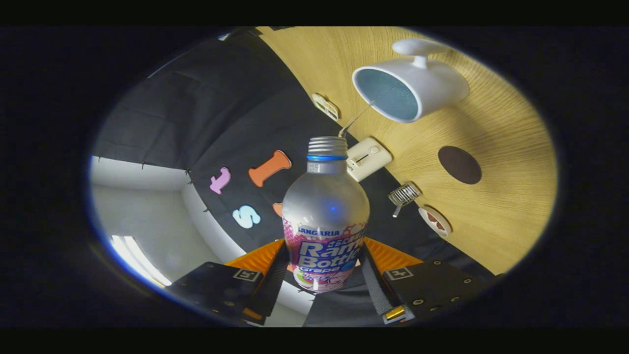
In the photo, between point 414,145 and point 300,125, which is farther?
point 300,125

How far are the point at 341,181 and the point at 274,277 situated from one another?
0.09m

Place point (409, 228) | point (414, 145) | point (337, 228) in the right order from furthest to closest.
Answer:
point (409, 228), point (414, 145), point (337, 228)

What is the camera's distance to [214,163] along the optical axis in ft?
3.21

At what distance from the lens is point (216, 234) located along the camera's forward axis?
1.49 meters

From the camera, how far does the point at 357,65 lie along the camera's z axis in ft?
0.73

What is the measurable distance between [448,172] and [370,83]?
0.873 ft

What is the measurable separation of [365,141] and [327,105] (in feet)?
0.82

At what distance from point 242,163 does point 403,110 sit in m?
1.00

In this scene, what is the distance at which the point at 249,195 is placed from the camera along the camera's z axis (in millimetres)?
973

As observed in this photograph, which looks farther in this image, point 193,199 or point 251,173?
point 193,199

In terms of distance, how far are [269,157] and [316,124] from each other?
354 mm

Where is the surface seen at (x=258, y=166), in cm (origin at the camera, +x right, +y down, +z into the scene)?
(-36.5, -11.7, 93.7)

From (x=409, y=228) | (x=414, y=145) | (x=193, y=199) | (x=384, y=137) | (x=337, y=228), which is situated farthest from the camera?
(x=193, y=199)

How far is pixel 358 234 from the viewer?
105 millimetres

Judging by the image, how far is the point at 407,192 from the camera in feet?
1.75

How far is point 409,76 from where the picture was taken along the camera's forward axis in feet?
0.25

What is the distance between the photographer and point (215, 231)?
1492 mm

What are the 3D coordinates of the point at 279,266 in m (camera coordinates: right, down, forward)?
(-0.030, 0.073, 0.106)

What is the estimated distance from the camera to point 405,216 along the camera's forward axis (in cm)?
84.8

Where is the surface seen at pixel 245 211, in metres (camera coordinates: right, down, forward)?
(-0.490, 0.213, 0.993)

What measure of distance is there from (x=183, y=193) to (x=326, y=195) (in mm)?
2350
